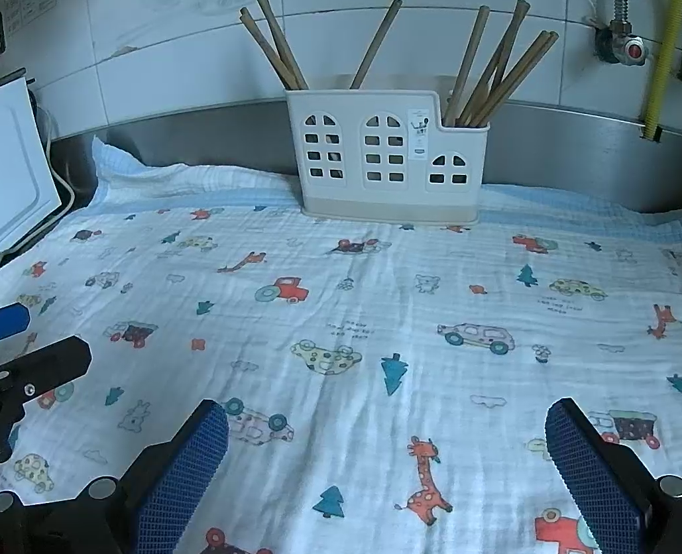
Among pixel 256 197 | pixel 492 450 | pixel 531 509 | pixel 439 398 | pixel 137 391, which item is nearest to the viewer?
pixel 531 509

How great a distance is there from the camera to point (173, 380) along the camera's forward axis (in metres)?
0.273

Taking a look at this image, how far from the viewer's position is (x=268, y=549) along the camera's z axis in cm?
17.3

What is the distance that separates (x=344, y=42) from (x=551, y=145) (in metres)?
0.272

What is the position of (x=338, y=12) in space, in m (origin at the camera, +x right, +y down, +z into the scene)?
(-0.011, -0.309, 0.405)

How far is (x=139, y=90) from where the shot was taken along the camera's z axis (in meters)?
0.515

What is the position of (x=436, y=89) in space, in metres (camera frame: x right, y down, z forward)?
(0.093, -0.192, 0.375)

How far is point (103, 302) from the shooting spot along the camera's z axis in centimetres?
35.8

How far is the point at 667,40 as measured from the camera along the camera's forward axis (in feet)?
0.957

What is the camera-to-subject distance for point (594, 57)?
0.356 meters

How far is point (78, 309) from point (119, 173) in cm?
26.6

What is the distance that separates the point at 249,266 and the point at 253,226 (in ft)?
0.264

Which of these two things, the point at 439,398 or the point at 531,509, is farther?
the point at 439,398

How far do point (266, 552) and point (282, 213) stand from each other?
358 millimetres

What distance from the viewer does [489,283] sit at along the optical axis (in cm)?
32.5

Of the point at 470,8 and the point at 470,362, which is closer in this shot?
the point at 470,362

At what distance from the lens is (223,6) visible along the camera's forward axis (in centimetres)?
42.3
